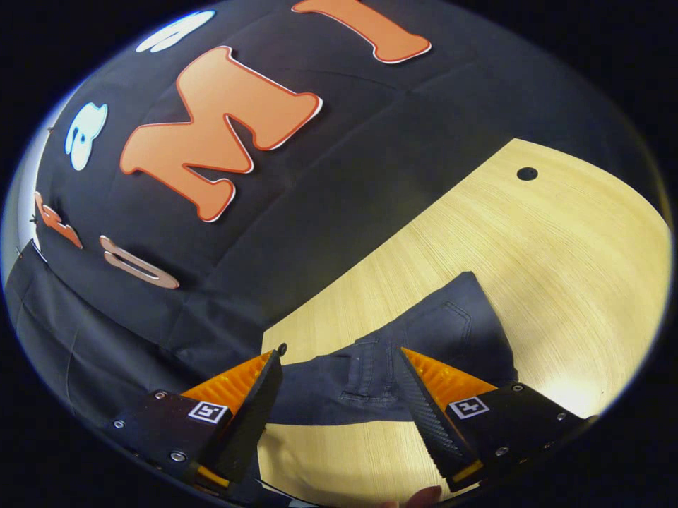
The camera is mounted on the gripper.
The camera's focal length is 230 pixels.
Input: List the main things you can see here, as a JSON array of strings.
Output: ["dark folded garment", "light wooden table", "two gripper fingers with orange parts", "black cloth backdrop", "orange cut-out letters", "light blue and white cut-out letters"]
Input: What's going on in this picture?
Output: A two-fingered gripper is held over a dark garment lying on a light wooden table, with large cut-out letters on a black backdrop behind it.
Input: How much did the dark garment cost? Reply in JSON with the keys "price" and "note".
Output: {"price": null, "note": "The photo doesn't show what the garment cost."}
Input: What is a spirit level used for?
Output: It is used to check whether a surface is perfectly horizontal or vertical.
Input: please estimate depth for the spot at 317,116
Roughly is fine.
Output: 13 inches.
